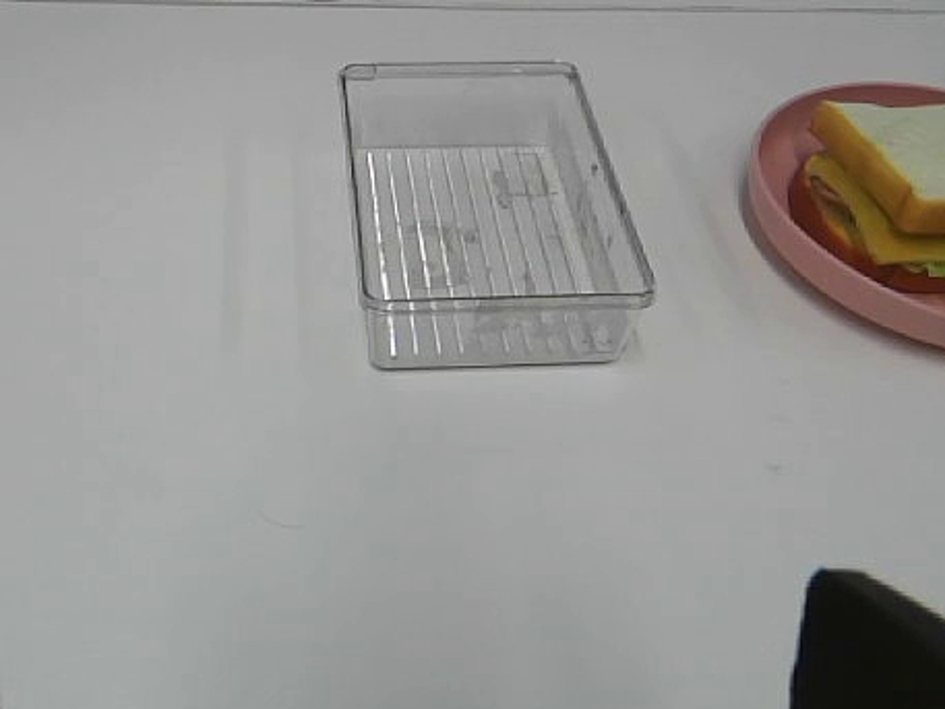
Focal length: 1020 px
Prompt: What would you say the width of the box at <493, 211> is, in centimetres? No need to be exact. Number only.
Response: 15

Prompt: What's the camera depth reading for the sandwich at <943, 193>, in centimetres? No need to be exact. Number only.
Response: 49

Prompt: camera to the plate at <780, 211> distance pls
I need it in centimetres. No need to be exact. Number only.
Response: 53

